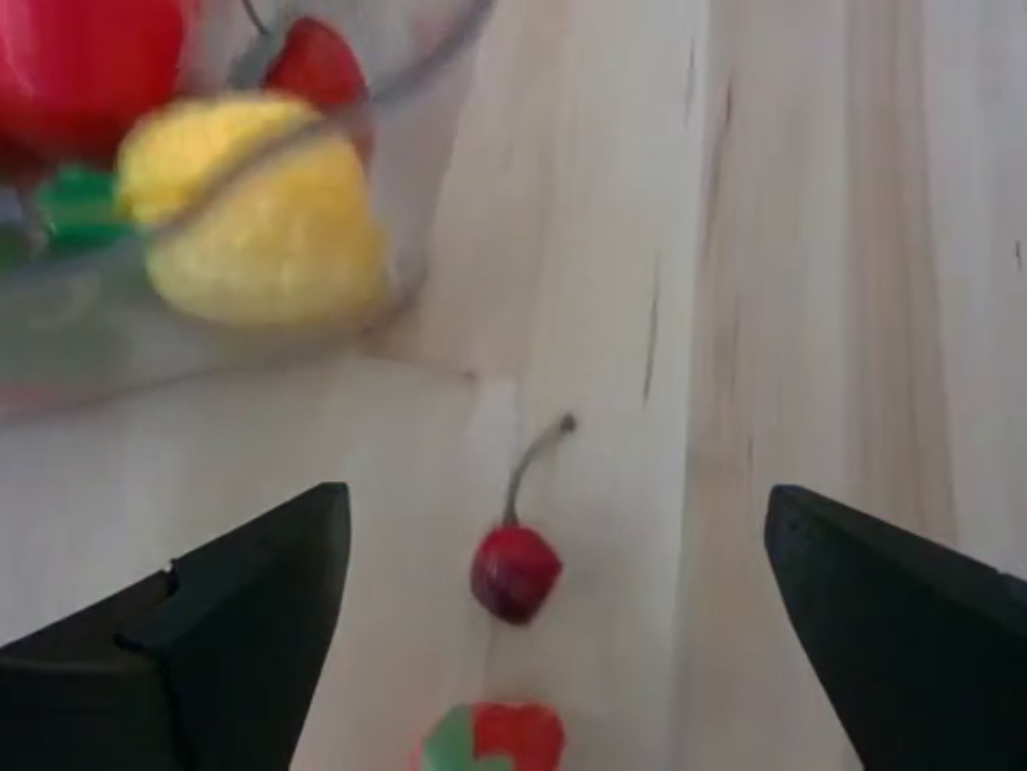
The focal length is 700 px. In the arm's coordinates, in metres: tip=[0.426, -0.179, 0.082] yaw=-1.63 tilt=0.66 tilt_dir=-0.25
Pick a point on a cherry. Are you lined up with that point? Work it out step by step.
Cherry: pixel (518, 568)
Going straight down, the gripper lands at: (513, 540)
Error right in the picture ≈ 0.001 m
Error up in the picture ≈ -0.006 m
Picture right, in the arm's axes = (cos(yaw), sin(yaw)) = (cos(-1.63), sin(-1.63)) = (-0.059, -0.998)
Picture up, in the arm's axes = (-sin(yaw), cos(yaw)) = (0.998, -0.059)
Move = error right * picture right + error up * picture up = 0.001 * (-0.059, -0.998) + (-0.006) * (0.998, -0.059) = (-0.006, -0.001) m
Goal = tip + move = (0.426, -0.179) + (-0.006, -0.001) = (0.420, -0.180) m
Distance to move = sqrt((-0.006)^2 + (-0.001)^2) = 0.006 m
Lined up (within 0.02 m)? 0.006 < 0.02, so yes
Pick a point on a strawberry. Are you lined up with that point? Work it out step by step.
Strawberry: pixel (497, 737)
Going straight down, the gripper lands at: (513, 540)
Error right in the picture ≈ -0.003 m
Error up in the picture ≈ -0.040 m
Picture right, in the arm's axes = (cos(yaw), sin(yaw)) = (cos(-1.63), sin(-1.63)) = (-0.059, -0.998)
Picture up, in the arm's axes = (-sin(yaw), cos(yaw)) = (0.998, -0.059)
Move = error right * picture right + error up * picture up = -0.003 * (-0.059, -0.998) + (-0.040) * (0.998, -0.059) = (-0.040, 0.005) m
Goal = tip + move = (0.426, -0.179) + (-0.040, 0.005) = (0.386, -0.174) m
Distance to move = sqrt((-0.040)^2 + 0.005^2) = 0.040 m
Lined up (within 0.02 m)? 0.040 >= 0.02, so no
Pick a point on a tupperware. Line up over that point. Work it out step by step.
Tupperware: pixel (129, 375)
Going straight down, the gripper lands at: (513, 540)
Error right in the picture ≈ -0.094 m
Error up in the picture ≈ 0.041 m
Picture right, in the arm's axes = (cos(yaw), sin(yaw)) = (cos(-1.63), sin(-1.63)) = (-0.059, -0.998)
Picture up, in the arm's axes = (-sin(yaw), cos(yaw)) = (0.998, -0.059)
Move = error right * picture right + error up * picture up = -0.094 * (-0.059, -0.998) + 0.041 * (0.998, -0.059) = (0.046, 0.091) m
Goal = tip + move = (0.426, -0.179) + (0.046, 0.091) = (0.472, -0.088) m
Distance to move = sqrt(0.046^2 + 0.091^2) = 0.102 m
Lined up already (within 0.02 m)? 0.102 >= 0.02, so no
